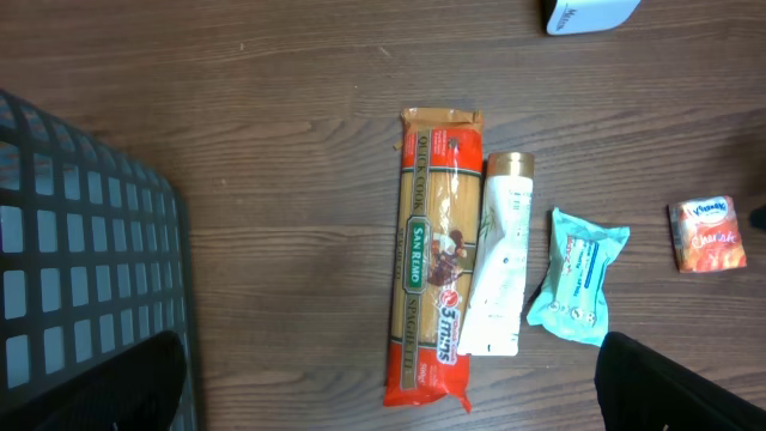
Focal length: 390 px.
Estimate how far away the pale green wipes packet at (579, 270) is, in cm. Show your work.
Actual span ≈ 12.4 cm
Opposite edges: (563, 338), (591, 224)
Apparent span = sqrt((591 - 563)^2 + (338 - 224)^2) = 117 px
Distance from the camera = focal length * actual span / apparent span = 390 * 12.4 / 117 = 41.3 cm
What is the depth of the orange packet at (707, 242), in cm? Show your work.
Actual span ≈ 7.5 cm
Opposite edges: (702, 199), (712, 271)
Apparent span = sqrt((712 - 702)^2 + (271 - 199)^2) = 73 px
Distance from the camera = focal length * actual span / apparent span = 390 * 7.5 / 73 = 40.1 cm
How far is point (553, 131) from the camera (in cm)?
44.0
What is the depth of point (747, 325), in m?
0.413
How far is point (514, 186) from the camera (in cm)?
39.1
